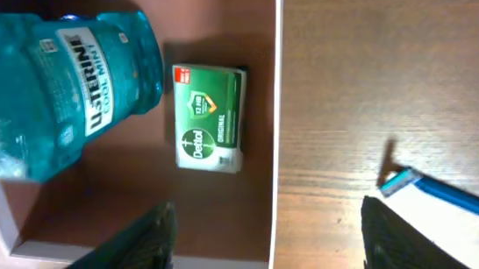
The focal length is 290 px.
The soap box near (210, 117) is roughly 54 mm across.
By my estimate, the soap box near (210, 117) is 223 mm from the camera.
Measured end to end, the soap box near (210, 117) is approximately 86 mm.
